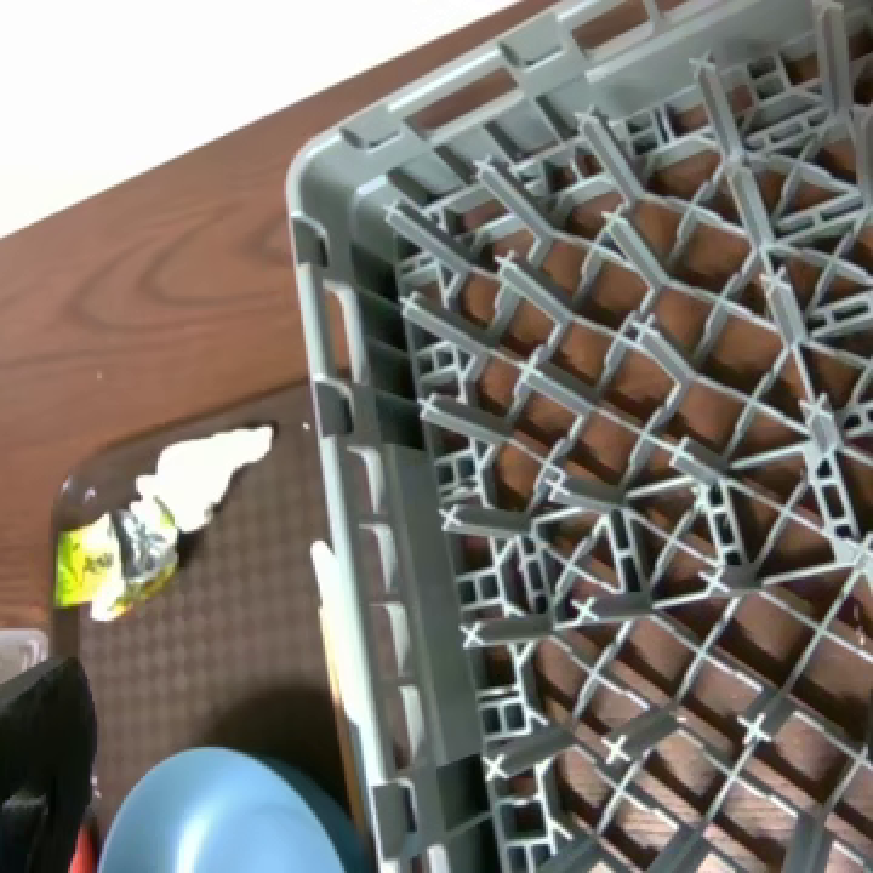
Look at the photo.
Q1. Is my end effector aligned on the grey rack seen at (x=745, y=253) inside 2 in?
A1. Nope.

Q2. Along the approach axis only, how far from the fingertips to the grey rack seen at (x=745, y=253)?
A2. I'd say 325 mm.

